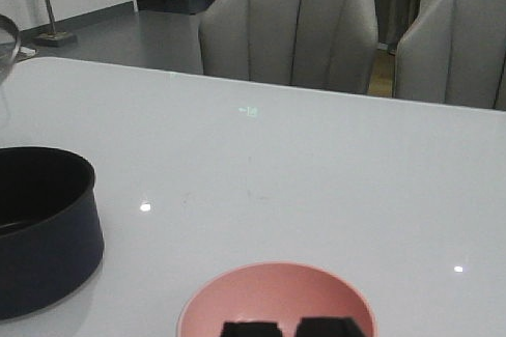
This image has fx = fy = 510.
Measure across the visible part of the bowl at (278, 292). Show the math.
Physical size ≈ 13.3 cm
Edge pixels: (177, 331), (360, 293)
Size in pixels = √((360 − 177)² + (331 − 293)²) = 187 px
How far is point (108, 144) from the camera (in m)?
0.730
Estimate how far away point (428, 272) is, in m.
0.487
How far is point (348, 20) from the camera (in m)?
1.254
